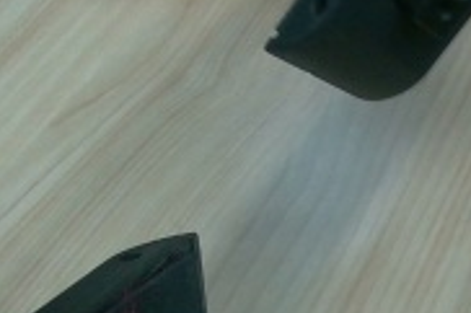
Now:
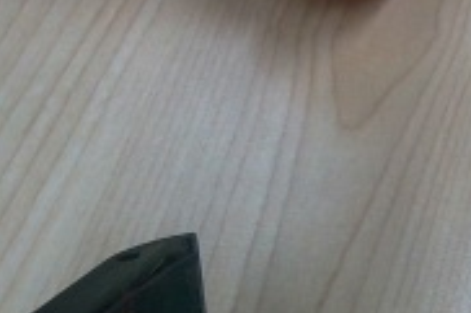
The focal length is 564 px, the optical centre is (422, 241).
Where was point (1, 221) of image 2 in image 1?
[419, 280]
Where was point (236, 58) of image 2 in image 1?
out of view
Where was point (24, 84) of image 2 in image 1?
[424, 205]
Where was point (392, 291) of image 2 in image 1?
out of view
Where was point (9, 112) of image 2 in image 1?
[417, 220]
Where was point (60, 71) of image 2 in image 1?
[441, 200]
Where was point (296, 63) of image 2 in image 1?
out of view
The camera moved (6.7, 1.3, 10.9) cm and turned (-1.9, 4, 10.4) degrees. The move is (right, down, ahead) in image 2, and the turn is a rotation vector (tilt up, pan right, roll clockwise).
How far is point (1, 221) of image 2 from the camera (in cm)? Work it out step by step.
Same point in image 1: (419, 280)
Lens distortion: too large to triangulate
Estimated depth ≈ 10.7 cm
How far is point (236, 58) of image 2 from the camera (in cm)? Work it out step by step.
Same point in image 1: out of view, so can't triangulate
Estimated depth ≈ 12.5 cm
